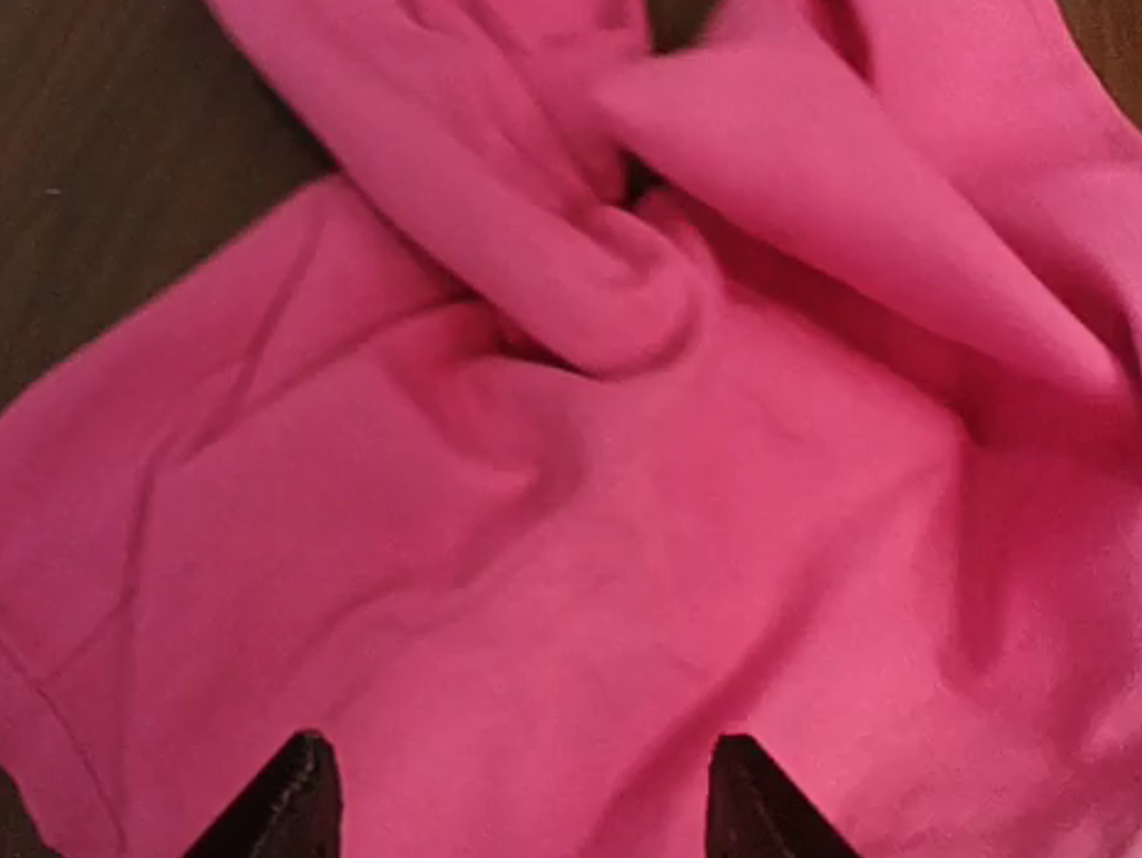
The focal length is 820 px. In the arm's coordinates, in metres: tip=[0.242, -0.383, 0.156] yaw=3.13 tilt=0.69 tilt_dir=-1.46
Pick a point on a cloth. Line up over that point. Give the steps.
Cloth: pixel (849, 447)
Where the gripper would land: (568, 656)
Error right in the image ≈ 0.086 m
Error up in the image ≈ 0.060 m
Image right, in the arm's axes = (cos(yaw), sin(yaw)) = (cos(3.13), sin(3.13)) = (-1.000, 0.012)
Image up, in the arm's axes = (-sin(yaw), cos(yaw)) = (-0.012, -1.000)
Move = error right * image right + error up * image up = 0.086 * (-1.000, 0.012) + 0.060 * (-0.012, -1.000) = (-0.087, -0.059) m
New position = tip + move = (0.242, -0.383) + (-0.087, -0.059) = (0.155, -0.442) m
Length of the move = sqrt((-0.087)^2 + (-0.059)^2) = 0.105 m
Lined up to begin with (within 0.02 m)? 0.105 >= 0.02, so no
